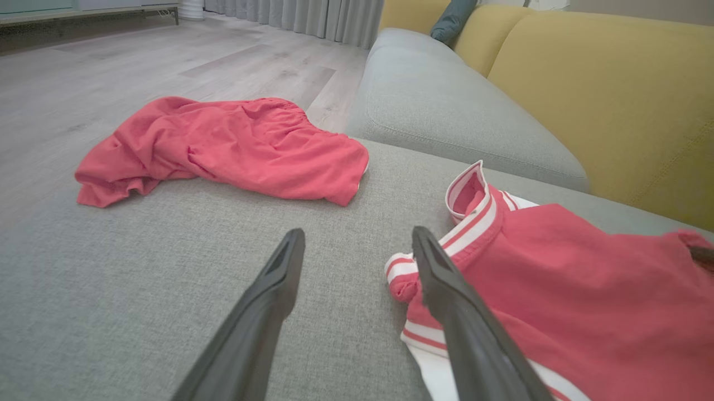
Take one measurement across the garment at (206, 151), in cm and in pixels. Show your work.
True span ≈ 24.6 cm
Opposite edges: (89, 152), (366, 150)
Span in the image = √((366 - 89)² + (152 - 150)²) = 277 px
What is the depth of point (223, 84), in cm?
145.3
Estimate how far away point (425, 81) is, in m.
0.806
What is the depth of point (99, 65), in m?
1.325
